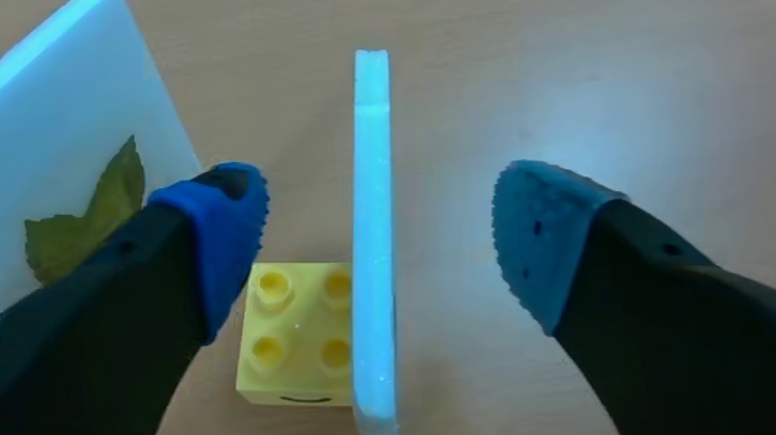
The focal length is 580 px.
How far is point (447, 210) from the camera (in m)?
0.169
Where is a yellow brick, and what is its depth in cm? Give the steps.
Pixel: (295, 323)
Opposite edges: (294, 263), (294, 403)
Span in the image = 403 − 263 = 140 px
Real span ≈ 3.3 cm
Depth = focal length × real span / span in the image = 580 × 3.3 / 140 = 13.7 cm
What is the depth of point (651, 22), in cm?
20.3
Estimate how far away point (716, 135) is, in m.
0.177
